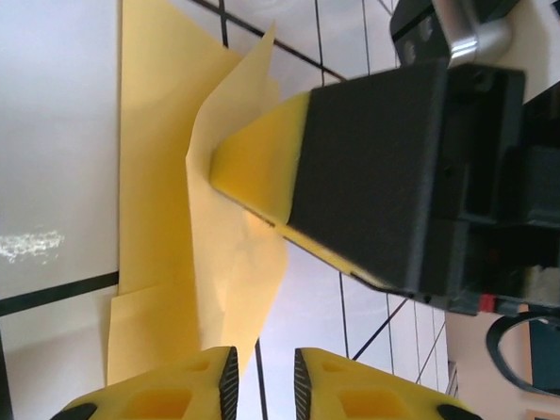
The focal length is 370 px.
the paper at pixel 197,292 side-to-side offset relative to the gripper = 25 mm to the left
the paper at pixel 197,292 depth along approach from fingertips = 44 mm
